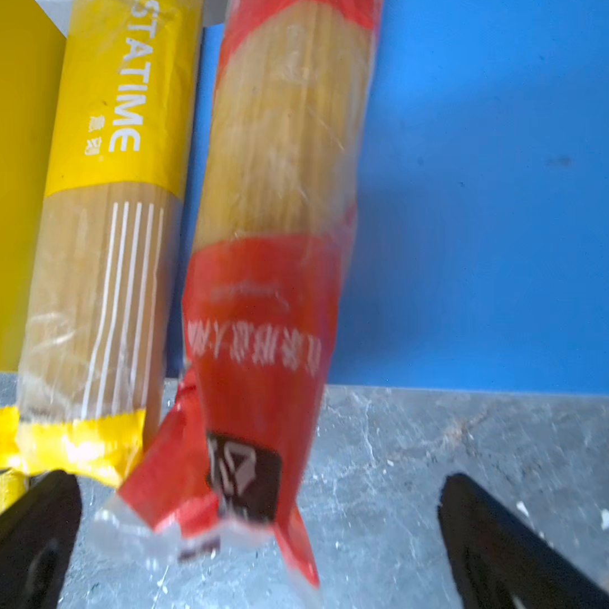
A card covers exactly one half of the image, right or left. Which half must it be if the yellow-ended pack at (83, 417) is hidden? Left
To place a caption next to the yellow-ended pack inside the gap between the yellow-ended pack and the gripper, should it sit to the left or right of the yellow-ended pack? Right
